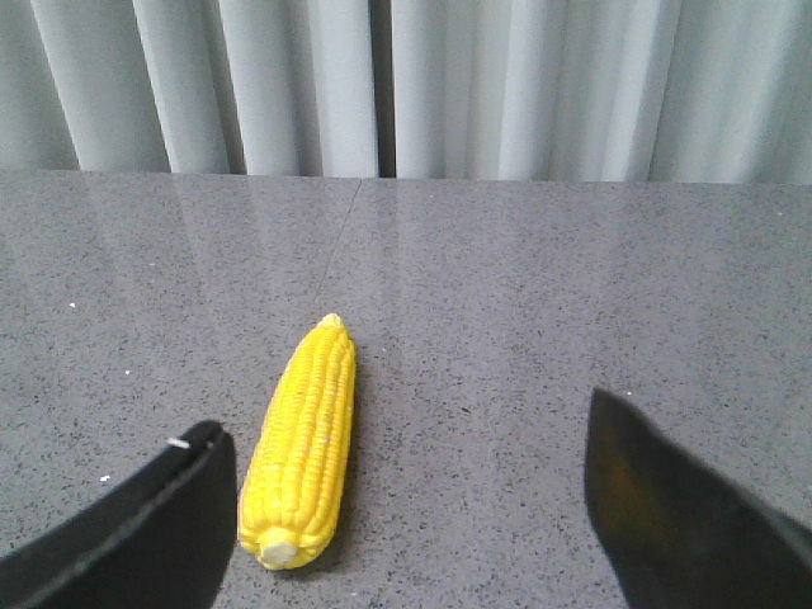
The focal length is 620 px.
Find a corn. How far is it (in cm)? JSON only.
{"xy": [294, 481], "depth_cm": 29.2}
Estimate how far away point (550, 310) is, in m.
0.48
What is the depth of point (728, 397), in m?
0.40
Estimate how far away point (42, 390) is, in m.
0.42
